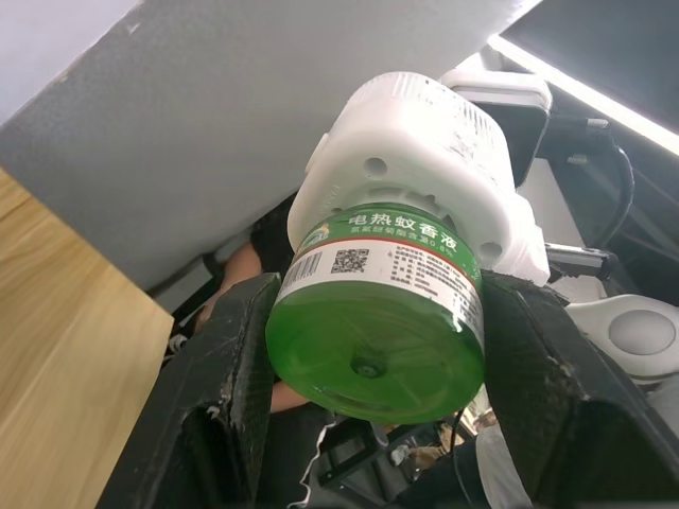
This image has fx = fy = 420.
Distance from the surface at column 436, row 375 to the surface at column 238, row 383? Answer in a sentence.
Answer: The surface at column 238, row 383 and the surface at column 436, row 375 are 0.037 m apart.
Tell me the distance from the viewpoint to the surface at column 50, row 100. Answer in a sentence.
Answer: The depth of the surface at column 50, row 100 is 0.623 m.
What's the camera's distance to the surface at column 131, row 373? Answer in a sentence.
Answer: From where the picture was taken, the surface at column 131, row 373 is about 0.415 m away.
